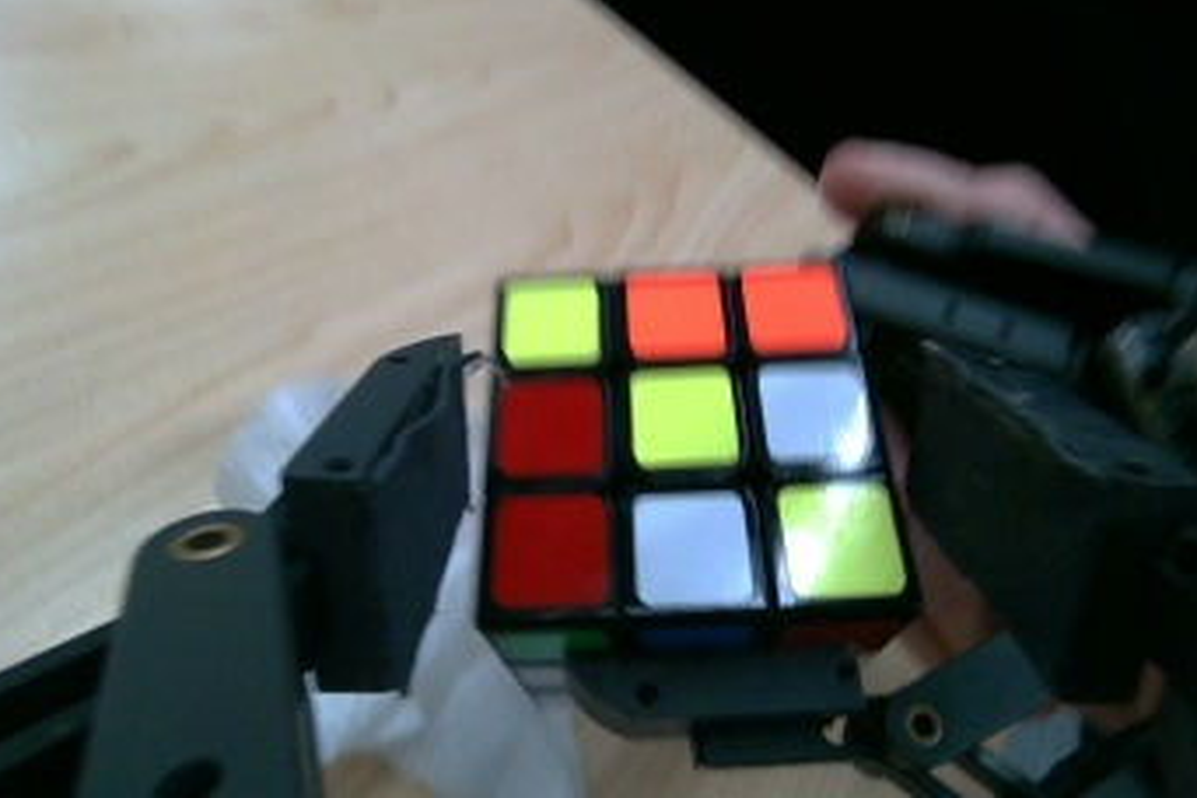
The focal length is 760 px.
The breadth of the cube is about 54 millimetres.
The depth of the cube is 107 millimetres.
